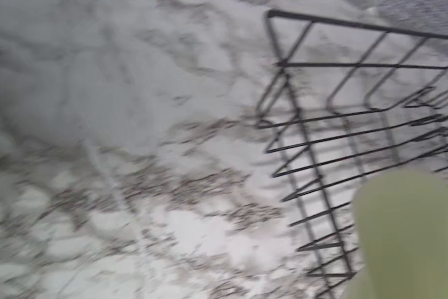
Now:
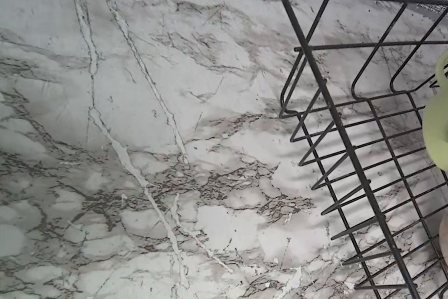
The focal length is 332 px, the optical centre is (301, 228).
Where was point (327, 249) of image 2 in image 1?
[291, 258]
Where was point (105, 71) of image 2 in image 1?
[79, 65]
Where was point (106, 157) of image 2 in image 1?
[76, 155]
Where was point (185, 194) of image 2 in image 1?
[156, 198]
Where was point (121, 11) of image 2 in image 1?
[100, 1]
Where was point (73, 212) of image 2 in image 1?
[38, 210]
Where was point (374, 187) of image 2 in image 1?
[340, 202]
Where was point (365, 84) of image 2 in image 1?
[343, 97]
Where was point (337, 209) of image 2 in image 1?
[304, 221]
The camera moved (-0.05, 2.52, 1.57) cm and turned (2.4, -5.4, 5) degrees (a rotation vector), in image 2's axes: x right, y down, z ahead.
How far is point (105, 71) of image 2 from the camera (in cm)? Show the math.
Same point in image 1: (79, 65)
Lens distortion: small, but non-square pixels can throw off triangulation
Depth: about 28.4 cm
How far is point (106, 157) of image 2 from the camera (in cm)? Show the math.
Same point in image 1: (76, 155)
Lens distortion: small
With the camera's turn undone = (76, 155) rotated by (-2.4, 5.4, -5) degrees = (116, 190)
Parallax in y = 190 - 157 = 33 px
Pixels from centre = 190 - 228 = -38 px
Depth = (focal length * move down - pixels from centre * move ahead) / parallax = (332 * 2.52 - (-38) * 1.57) / 33 = (836.64 - (-59.66)) / 33 = 896.3 / 33 = 27.2 cm
